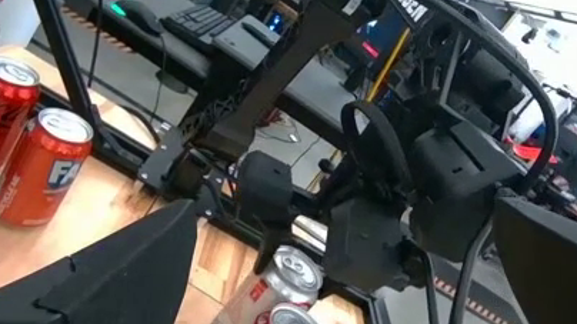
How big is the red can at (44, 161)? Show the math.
Actual size ≈ 12.7 cm
Edge pixels: (12, 222), (71, 113)
Apparent size = sqrt((71 - 12)^2 + (222 - 113)^2) = 124 px
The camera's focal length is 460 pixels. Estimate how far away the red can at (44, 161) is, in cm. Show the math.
Depth = focal length * actual size / apparent size = 460 * 12.7 / 124 = 47.1 cm
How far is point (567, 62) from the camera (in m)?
5.00
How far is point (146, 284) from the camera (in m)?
0.08
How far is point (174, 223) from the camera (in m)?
0.09
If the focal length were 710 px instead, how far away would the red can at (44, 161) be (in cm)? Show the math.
Depth = focal length * actual size / apparent size = 710 * 12.7 / 124 = 72.7 cm
